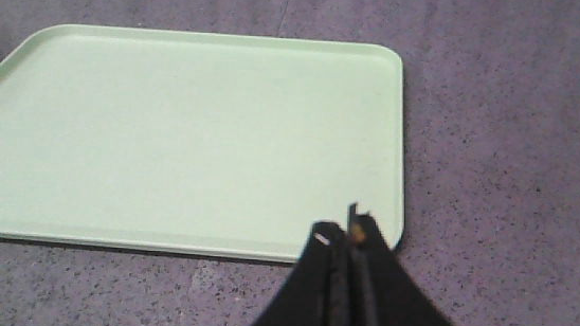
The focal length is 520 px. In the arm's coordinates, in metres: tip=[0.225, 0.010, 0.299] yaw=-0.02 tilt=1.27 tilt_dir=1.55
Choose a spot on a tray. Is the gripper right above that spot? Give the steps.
Tray: at (156, 140)
Going straight down, the gripper lands: below the image
Gap right in the image ~ -0.152 m
Gap up in the image ~ 0.251 m
Image right, in the arm's axes = (cos(yaw), sin(yaw)) = (cos(-0.02), sin(-0.02)) = (1.000, -0.020)
Image up, in the arm's axes = (-sin(yaw), cos(yaw)) = (0.020, 1.000)
Move = gap right * image right + gap up * image up = -0.152 * (1.000, -0.020) + 0.251 * (0.020, 1.000) = (-0.147, 0.254) m
Target = tip + move = (0.225, 0.010) + (-0.147, 0.254) = (0.078, 0.264) m
Distance to move = sqrt((-0.147)**2 + 0.254**2) = 0.293 m
Lined up (within 0.02 m)? 0.293 >= 0.02, so no
